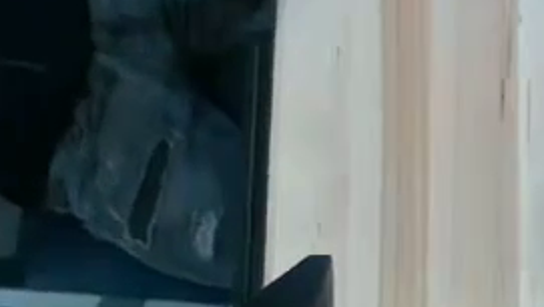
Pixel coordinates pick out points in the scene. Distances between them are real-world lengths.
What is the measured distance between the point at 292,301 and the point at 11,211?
0.894m

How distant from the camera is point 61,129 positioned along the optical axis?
2.776ft

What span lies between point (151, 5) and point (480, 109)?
544 millimetres

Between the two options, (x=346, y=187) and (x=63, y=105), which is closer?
(x=346, y=187)

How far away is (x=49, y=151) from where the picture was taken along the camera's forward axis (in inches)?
33.57

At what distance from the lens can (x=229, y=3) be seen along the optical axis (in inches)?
14.79

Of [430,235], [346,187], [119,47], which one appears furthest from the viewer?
[119,47]

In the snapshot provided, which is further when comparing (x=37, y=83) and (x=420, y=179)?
(x=37, y=83)

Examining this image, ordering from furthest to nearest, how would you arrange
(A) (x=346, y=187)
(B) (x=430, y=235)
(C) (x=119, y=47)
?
1. (C) (x=119, y=47)
2. (A) (x=346, y=187)
3. (B) (x=430, y=235)

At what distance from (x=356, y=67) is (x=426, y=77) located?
0.138 ft

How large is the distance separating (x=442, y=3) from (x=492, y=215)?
10.9 centimetres

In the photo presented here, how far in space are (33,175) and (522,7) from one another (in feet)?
2.294

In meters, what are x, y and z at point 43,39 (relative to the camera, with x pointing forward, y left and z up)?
(0.814, 0.254, 0.129)

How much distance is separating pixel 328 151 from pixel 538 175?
4.50 inches

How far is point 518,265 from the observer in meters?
0.274

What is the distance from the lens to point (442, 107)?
30.8cm

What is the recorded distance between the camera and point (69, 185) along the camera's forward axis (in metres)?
0.816

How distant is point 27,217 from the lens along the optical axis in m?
0.916

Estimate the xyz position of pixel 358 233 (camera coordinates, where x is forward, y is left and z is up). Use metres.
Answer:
(0.328, -0.044, -0.041)

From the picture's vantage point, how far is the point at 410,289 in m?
0.305

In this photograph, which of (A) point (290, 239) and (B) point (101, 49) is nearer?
(A) point (290, 239)

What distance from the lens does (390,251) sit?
1.035 feet

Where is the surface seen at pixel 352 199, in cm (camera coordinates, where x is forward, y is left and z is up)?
(33.3, -4.2, -2.4)
